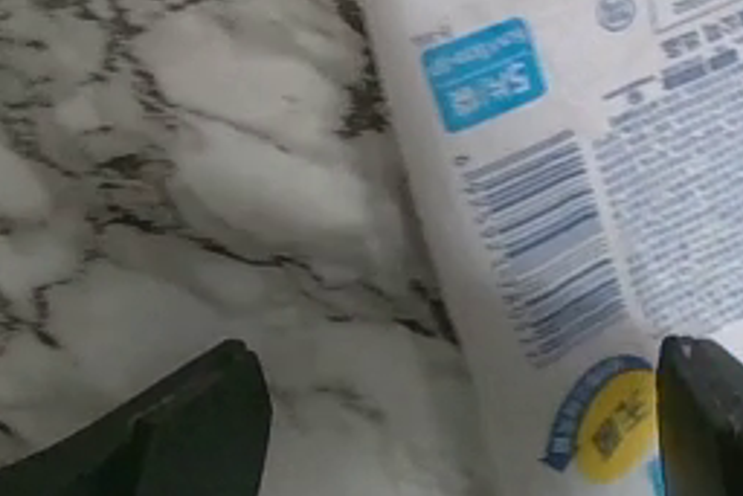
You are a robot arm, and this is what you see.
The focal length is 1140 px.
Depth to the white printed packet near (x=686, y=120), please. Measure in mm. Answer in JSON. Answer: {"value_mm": 169}
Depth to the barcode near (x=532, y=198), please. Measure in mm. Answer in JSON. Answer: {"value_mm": 162}
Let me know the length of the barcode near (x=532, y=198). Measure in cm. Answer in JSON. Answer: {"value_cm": 2.8}
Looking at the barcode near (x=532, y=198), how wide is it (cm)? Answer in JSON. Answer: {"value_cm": 1.7}
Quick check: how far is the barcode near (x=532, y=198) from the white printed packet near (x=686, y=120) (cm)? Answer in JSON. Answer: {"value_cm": 2.7}
